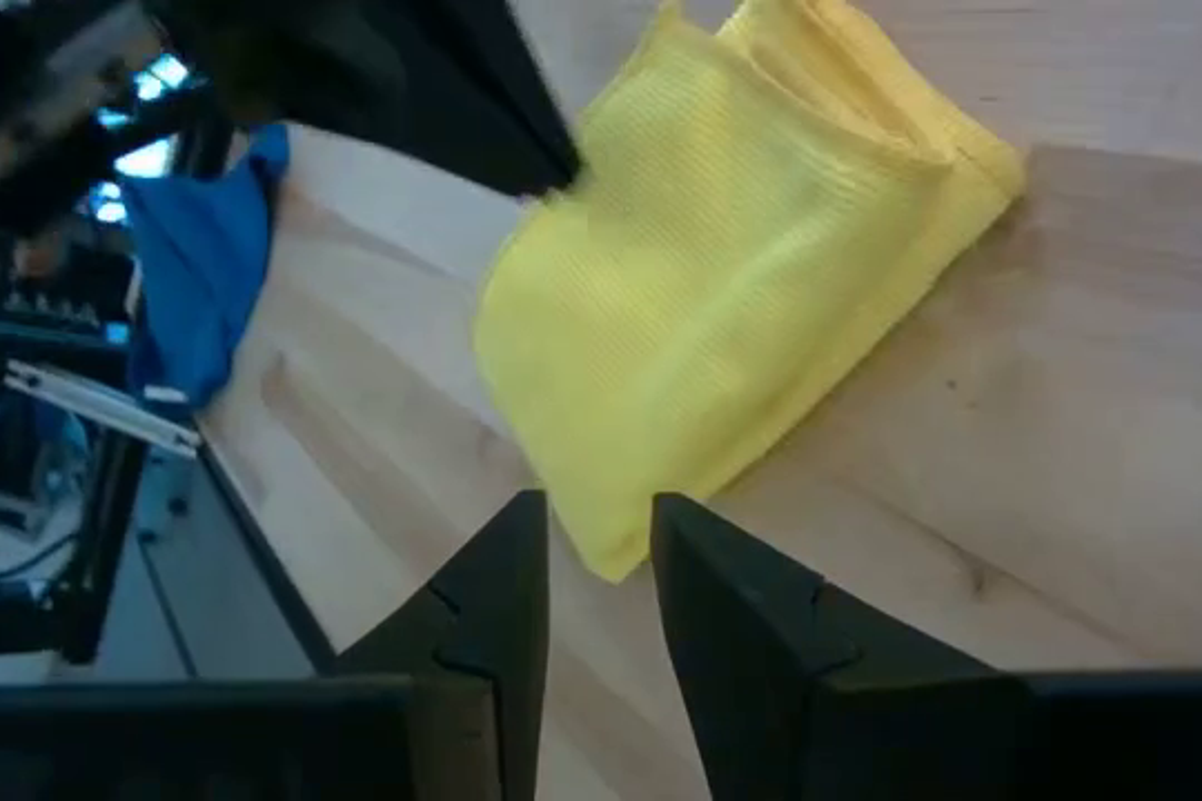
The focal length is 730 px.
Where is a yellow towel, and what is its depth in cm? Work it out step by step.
Pixel: (702, 281)
Edges: (521, 438), (891, 47)
Size in pixels = sqrt((891 - 521)**2 + (438 - 47)**2) = 538 px
Physical size ~ 14.2 cm
Depth = focal length * physical size / size in pixels = 730 * 14.2 / 538 = 19.3 cm
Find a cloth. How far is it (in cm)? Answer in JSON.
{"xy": [203, 221], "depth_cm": 47.8}
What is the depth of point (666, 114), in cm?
18.7
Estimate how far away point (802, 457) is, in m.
0.190
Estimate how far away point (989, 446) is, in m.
0.159
